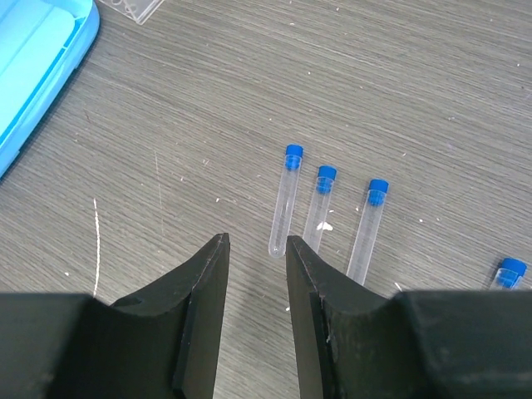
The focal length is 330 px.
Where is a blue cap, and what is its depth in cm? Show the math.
Location: (377, 184)
Endpoints: (375, 205), (380, 180)
Span in pixels = sqrt((380 - 375)^2 + (205 - 180)^2) = 25 px
True span: about 1.8 cm
Depth = focal length * true span / span in pixels = 330 * 1.8 / 25 = 23.8 cm
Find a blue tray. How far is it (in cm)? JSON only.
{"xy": [46, 35], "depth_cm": 30.3}
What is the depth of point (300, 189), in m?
0.245
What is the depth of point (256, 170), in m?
0.254
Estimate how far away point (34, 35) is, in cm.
30.4
